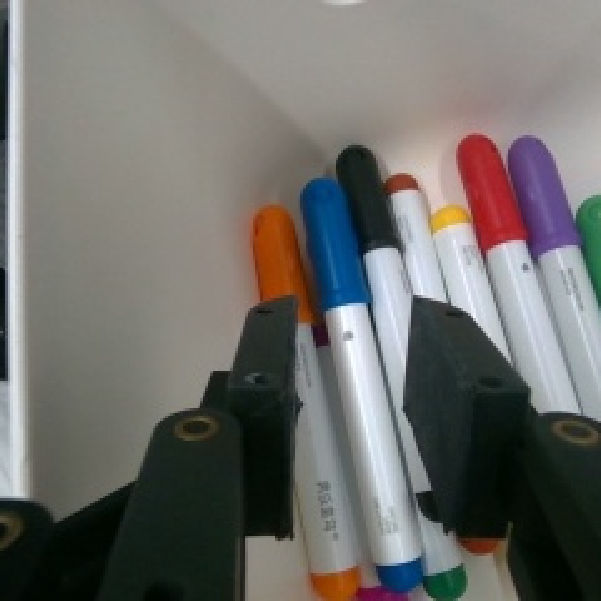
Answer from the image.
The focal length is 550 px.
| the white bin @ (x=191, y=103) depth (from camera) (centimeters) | 14 |
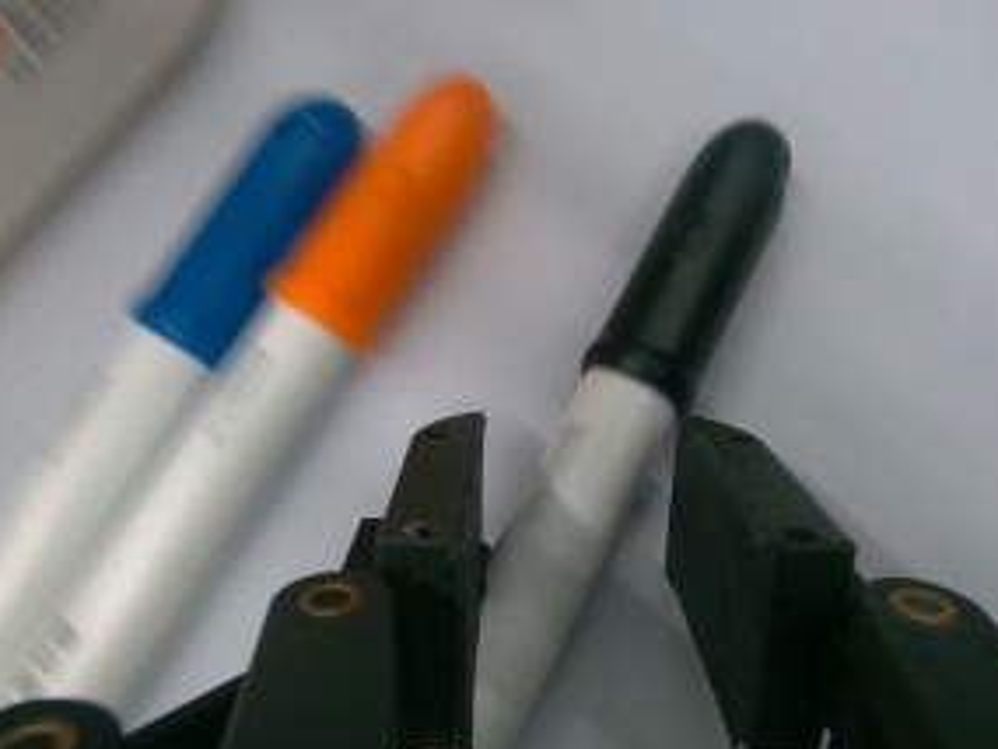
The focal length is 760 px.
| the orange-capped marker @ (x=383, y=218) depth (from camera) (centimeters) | 11 |
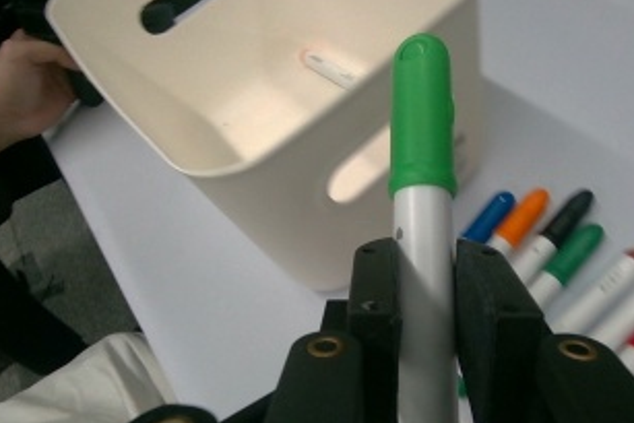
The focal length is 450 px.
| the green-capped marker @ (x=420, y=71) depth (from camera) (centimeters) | 13 |
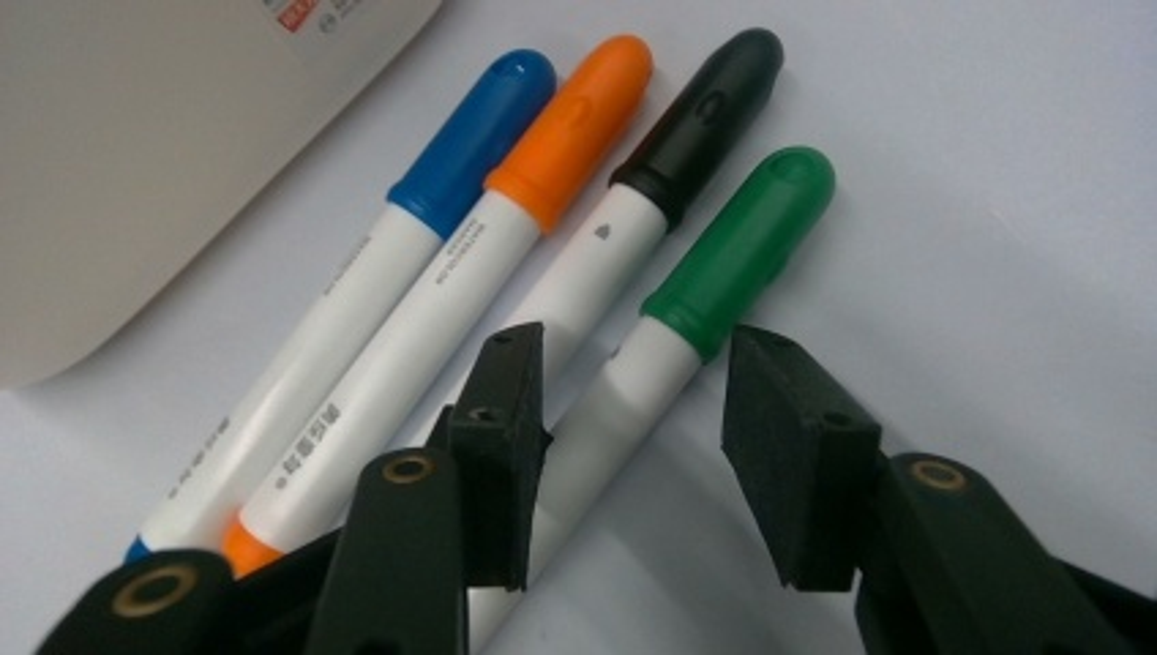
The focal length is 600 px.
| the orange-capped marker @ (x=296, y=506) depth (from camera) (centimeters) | 11 |
